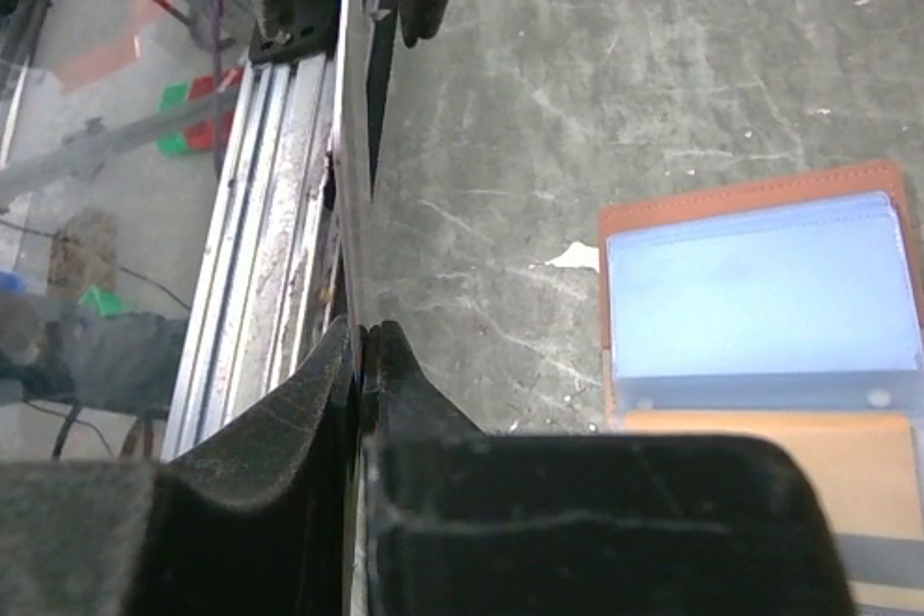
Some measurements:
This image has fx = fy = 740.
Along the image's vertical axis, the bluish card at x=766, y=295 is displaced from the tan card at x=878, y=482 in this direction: up.
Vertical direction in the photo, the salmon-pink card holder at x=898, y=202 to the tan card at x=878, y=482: down.
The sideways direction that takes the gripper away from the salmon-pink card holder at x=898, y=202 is left.
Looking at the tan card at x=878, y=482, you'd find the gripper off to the left in this shot.
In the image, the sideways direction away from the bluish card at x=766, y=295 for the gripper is left.
